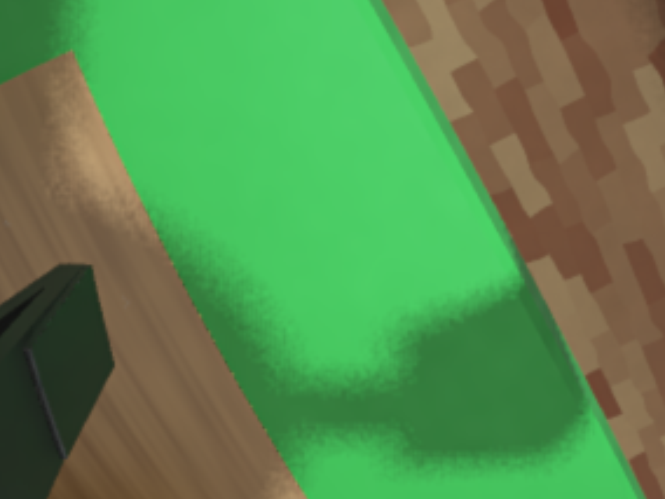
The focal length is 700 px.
| distance camera to the surface at 139,104 | 11.2 centimeters |
| closer: the surface at 258,401 or the surface at 165,148 | the surface at 165,148 |
| distance camera to the surface at 371,329 | 12.8 centimeters |
| the surface at 357,380 z distance from camera | 13.4 centimeters |
| the surface at 261,212 distance from viewpoint | 11.9 centimeters |
| dist the surface at 261,212 to the surface at 357,380 | 3.9 centimeters |
| the surface at 139,104 ↔ the surface at 258,401 distance | 6.3 centimeters |
